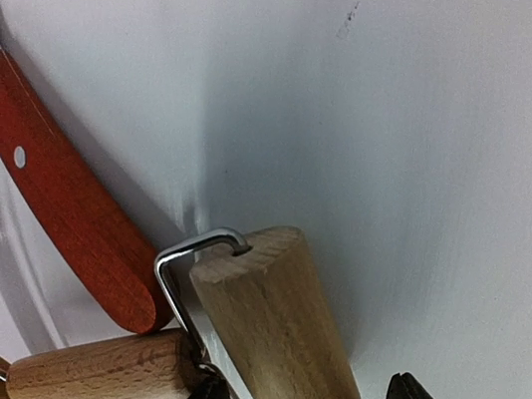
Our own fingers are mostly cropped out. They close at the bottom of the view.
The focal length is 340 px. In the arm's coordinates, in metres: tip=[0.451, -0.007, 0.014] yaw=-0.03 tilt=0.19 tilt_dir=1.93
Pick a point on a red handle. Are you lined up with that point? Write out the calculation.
Red handle: at (75, 217)
Where the gripper would land: (319, 389)
Gap right in the picture ≈ -0.072 m
Gap up in the picture ≈ 0.052 m
Picture right, in the arm's axes = (cos(yaw), sin(yaw)) = (cos(-0.03), sin(-0.03)) = (1.000, -0.030)
Picture up, in the arm's axes = (-sin(yaw), cos(yaw)) = (0.030, 1.000)
Move = gap right · picture right + gap up · picture up = -0.072 · (1.000, -0.030) + 0.052 · (0.030, 1.000) = (-0.070, 0.054) m
Target = tip + move = (0.451, -0.007) + (-0.070, 0.054) = (0.381, 0.047) m
Length of the move = √((-0.070)² + 0.054²) = 0.088 m
Lined up (within 0.02 m)? 0.088 ≥ 0.02, so no
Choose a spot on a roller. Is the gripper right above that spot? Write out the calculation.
Roller: at (274, 337)
Where the gripper would land: (319, 389)
Gap right in the picture ≈ -0.010 m
Gap up in the picture ≈ 0.027 m
Picture right, in the arm's axes = (cos(yaw), sin(yaw)) = (cos(-0.03), sin(-0.03)) = (1.000, -0.030)
Picture up, in the arm's axes = (-sin(yaw), cos(yaw)) = (0.030, 1.000)
Move = gap right · picture right + gap up · picture up = -0.010 · (1.000, -0.030) + 0.027 · (0.030, 1.000) = (-0.009, 0.027) m
Target = tip + move = (0.451, -0.007) + (-0.009, 0.027) = (0.442, 0.020) m
Length of the move = √((-0.009)² + 0.027²) = 0.028 m
Lined up (within 0.02 m)? 0.028 ≥ 0.02, so no
